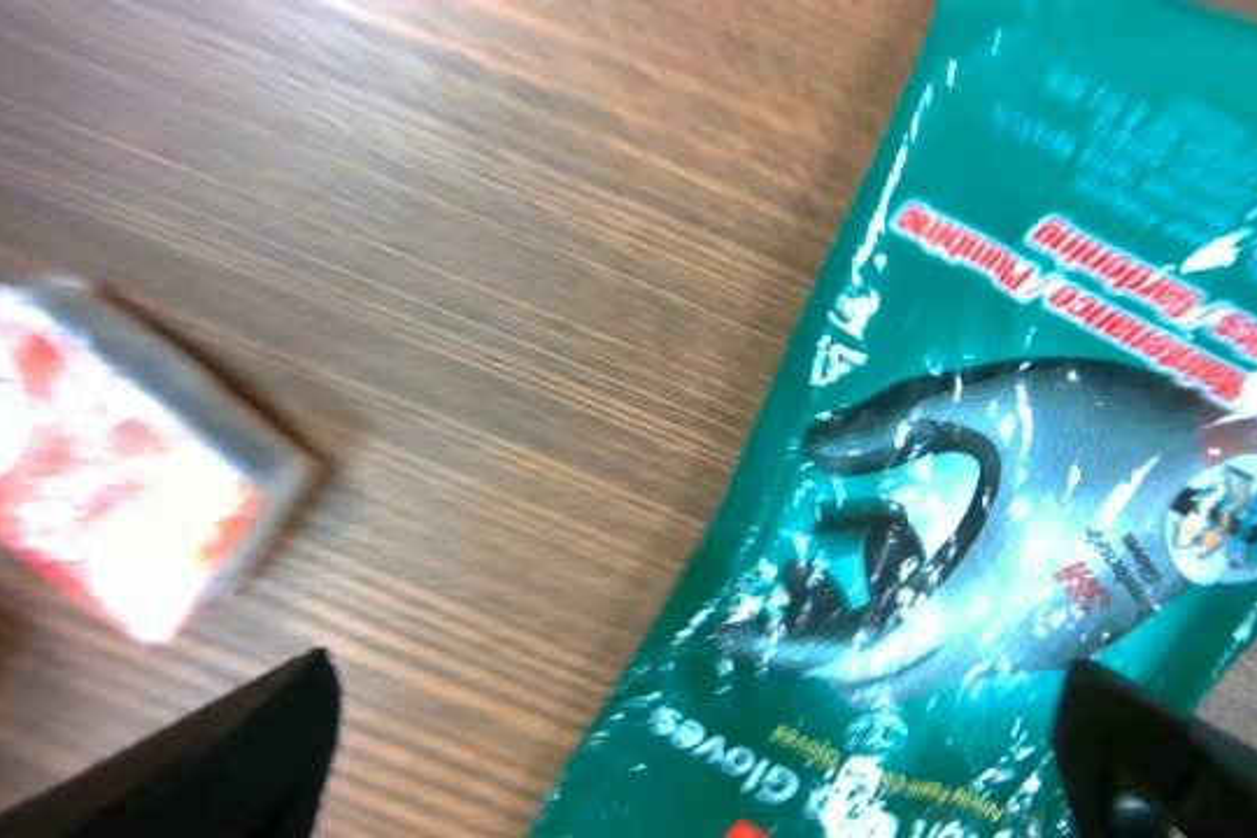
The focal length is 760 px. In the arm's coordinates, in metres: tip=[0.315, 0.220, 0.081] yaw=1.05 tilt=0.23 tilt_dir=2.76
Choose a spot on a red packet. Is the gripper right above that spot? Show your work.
Red packet: pixel (131, 478)
Going straight down, the gripper lands at: (710, 480)
Error right in the picture ≈ -0.129 m
Error up in the picture ≈ 0.006 m
Picture right, in the arm's axes = (cos(yaw), sin(yaw)) = (cos(1.05), sin(1.05)) = (0.498, 0.867)
Picture up, in the arm's axes = (-sin(yaw), cos(yaw)) = (-0.867, 0.498)
Move = error right × picture right + error up × picture up = -0.129 × (0.498, 0.867) + 0.006 × (-0.867, 0.498) = (-0.069, -0.109) m
Goal = tip + move = (0.315, 0.220) + (-0.069, -0.109) = (0.246, 0.111) m
Length of the move = √((-0.069)² + (-0.109)²) = 0.129 m
Lined up (within 0.02 m)? 0.129 ≥ 0.02, so no
